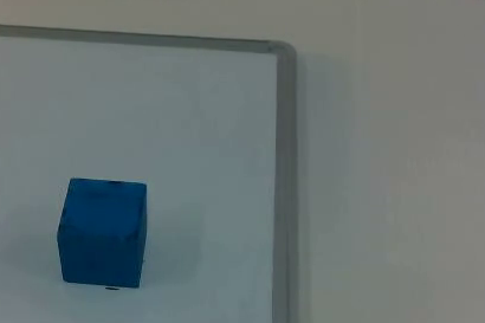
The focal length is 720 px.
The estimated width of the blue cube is 5 cm.
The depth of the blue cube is 43 cm.
